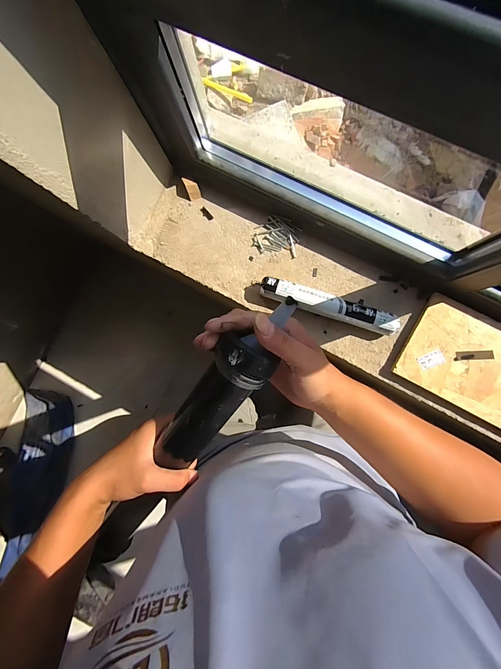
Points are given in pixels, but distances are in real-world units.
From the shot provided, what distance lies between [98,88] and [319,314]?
0.530m

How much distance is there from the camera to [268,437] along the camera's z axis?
1.704ft

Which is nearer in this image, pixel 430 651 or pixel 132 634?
pixel 430 651

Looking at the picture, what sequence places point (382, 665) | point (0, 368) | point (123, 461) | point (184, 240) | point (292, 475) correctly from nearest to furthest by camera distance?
point (382, 665) < point (292, 475) < point (123, 461) < point (184, 240) < point (0, 368)

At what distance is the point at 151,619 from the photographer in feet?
0.673

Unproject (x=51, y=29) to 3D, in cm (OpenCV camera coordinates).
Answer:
(-23.0, -35.3, 34.5)

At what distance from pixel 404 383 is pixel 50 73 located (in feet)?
2.488

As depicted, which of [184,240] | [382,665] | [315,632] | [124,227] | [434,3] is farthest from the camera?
[184,240]

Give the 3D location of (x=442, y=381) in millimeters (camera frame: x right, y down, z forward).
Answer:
(388, 93, 642)

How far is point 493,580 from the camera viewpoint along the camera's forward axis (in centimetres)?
19.6

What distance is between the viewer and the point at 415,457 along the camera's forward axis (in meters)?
0.330

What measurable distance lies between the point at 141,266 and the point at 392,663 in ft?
7.027

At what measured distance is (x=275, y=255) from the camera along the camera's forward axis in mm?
693

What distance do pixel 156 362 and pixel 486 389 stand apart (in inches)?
80.12

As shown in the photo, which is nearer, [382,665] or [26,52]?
[382,665]

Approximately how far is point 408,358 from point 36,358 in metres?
1.624

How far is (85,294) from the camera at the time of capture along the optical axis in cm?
175.6

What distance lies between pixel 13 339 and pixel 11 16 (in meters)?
1.320

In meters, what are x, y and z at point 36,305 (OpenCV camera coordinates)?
(-1.026, -0.140, 1.459)

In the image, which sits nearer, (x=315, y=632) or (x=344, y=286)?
(x=315, y=632)

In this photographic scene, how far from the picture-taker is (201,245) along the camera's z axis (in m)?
0.712

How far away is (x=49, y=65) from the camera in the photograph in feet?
1.186

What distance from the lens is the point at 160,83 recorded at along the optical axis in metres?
0.458
